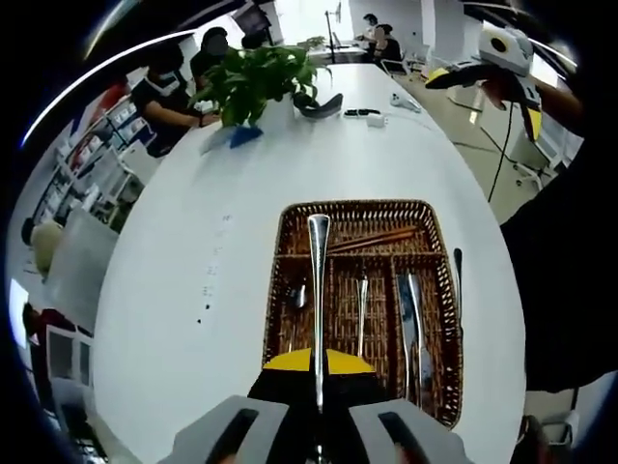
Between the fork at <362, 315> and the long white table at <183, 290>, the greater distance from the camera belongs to the long white table.
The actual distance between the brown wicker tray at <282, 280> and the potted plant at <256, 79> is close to 49.0 centimeters.
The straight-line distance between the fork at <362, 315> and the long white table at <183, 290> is 34.7 centimeters.
